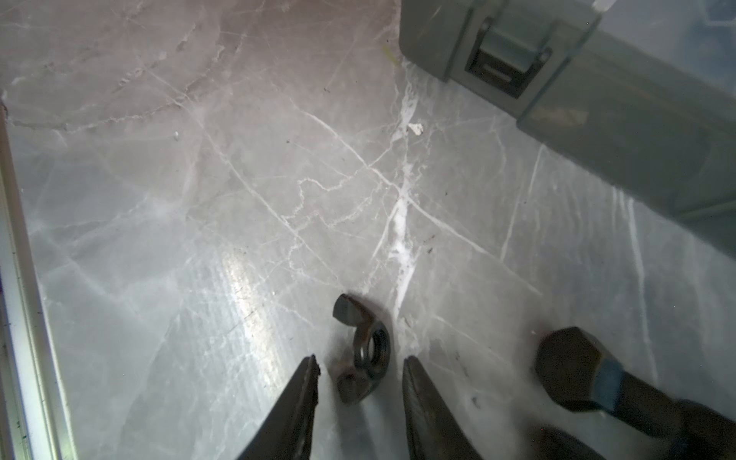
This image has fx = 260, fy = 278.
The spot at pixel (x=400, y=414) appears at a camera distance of 4.2in.
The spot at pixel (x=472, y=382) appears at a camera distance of 4.2in.
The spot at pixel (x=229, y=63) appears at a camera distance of 5.7in.
